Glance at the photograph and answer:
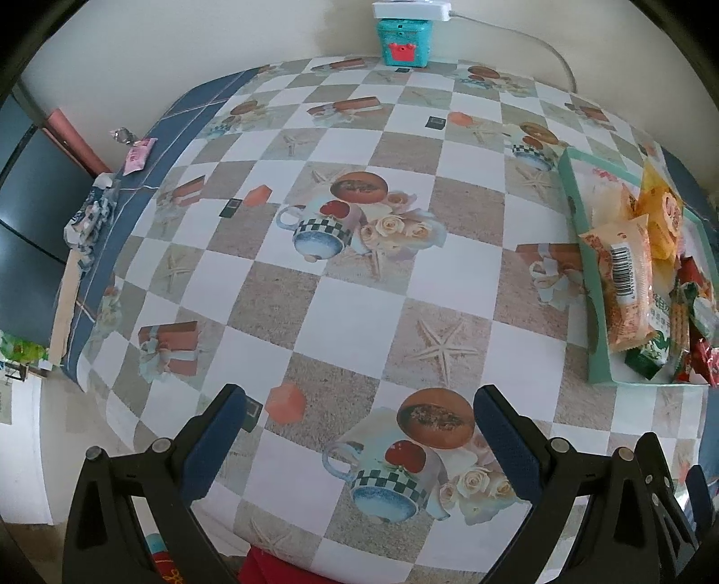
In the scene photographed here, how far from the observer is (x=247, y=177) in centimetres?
26.1

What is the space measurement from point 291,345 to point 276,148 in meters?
0.228

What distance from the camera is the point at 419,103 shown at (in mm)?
263

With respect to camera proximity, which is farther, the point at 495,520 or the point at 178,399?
the point at 178,399

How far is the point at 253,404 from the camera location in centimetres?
18.3

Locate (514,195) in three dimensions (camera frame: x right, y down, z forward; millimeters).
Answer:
(140, -102, 205)

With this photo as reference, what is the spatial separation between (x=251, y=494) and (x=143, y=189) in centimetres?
44.5

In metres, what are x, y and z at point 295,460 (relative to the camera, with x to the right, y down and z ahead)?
(-0.043, 0.104, 0.165)

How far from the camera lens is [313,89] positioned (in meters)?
0.310

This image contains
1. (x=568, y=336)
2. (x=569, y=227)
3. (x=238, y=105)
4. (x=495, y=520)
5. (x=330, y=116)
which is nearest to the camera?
(x=495, y=520)

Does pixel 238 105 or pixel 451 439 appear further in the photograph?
pixel 238 105

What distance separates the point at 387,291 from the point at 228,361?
0.133 m

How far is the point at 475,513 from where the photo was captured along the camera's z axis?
135 mm

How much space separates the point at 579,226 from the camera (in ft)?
0.568

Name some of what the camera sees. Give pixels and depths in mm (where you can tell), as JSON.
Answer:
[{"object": "tray", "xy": [593, 288], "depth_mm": 151}, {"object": "pink packet", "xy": [139, 155]}]

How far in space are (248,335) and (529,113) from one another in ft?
1.358

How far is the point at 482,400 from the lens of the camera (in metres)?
0.096

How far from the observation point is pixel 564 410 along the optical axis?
14.7 cm
